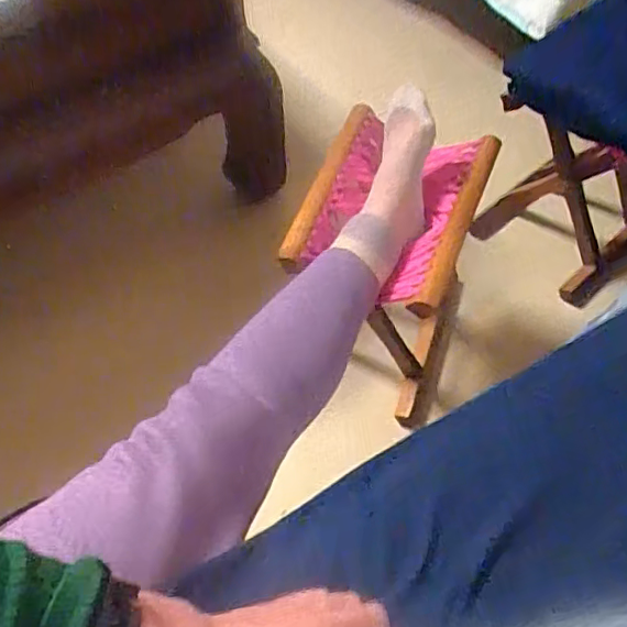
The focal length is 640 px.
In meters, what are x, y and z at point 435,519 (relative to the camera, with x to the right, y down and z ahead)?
(0.099, 0.168, 0.520)

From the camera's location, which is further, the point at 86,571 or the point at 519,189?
the point at 519,189

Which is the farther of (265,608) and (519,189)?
(519,189)

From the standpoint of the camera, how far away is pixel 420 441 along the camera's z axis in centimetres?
56.7

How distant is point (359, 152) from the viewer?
905 millimetres

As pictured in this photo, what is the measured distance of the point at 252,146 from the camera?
129.0 cm

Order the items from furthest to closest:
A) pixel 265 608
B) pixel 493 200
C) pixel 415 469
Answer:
pixel 493 200, pixel 415 469, pixel 265 608

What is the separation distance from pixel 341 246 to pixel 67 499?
422 millimetres

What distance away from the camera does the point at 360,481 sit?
54.6cm

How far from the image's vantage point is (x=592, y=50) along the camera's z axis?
0.95m

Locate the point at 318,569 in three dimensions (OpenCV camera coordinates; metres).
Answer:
(0.004, 0.200, 0.499)

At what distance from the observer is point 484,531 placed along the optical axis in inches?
20.14

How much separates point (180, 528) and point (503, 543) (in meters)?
0.25

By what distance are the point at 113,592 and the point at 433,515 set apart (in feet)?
0.87

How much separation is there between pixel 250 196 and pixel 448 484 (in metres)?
0.97

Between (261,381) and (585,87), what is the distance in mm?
724

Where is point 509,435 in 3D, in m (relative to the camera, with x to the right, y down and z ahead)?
(0.171, 0.106, 0.557)

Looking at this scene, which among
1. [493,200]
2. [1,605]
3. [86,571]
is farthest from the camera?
[493,200]

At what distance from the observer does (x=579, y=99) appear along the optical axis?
100.8 cm

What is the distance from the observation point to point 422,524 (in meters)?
0.52

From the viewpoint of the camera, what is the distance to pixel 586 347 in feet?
1.92

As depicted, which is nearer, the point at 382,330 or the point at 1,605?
the point at 1,605

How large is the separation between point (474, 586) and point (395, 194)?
502 mm
